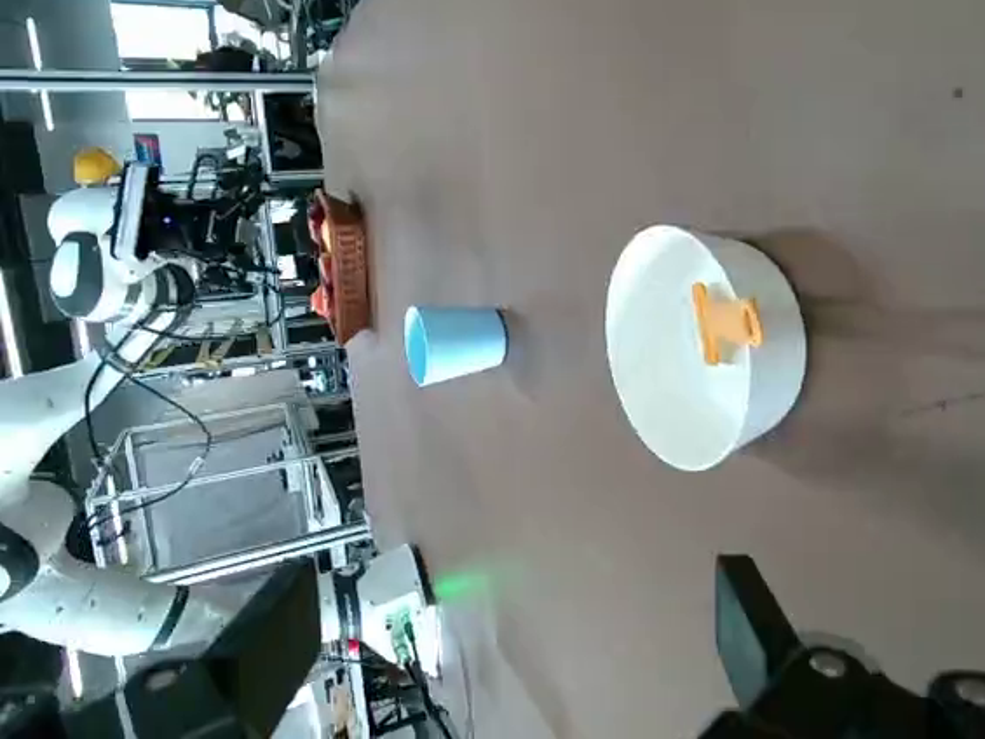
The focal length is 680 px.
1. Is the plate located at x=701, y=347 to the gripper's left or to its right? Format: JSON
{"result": "right"}
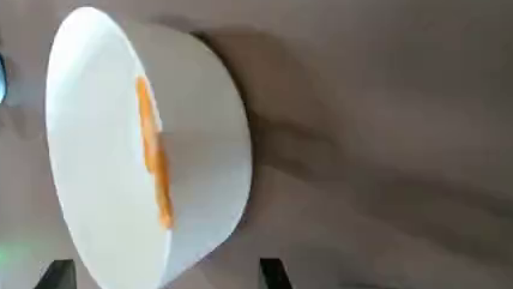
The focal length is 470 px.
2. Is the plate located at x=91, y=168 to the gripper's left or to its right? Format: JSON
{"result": "left"}
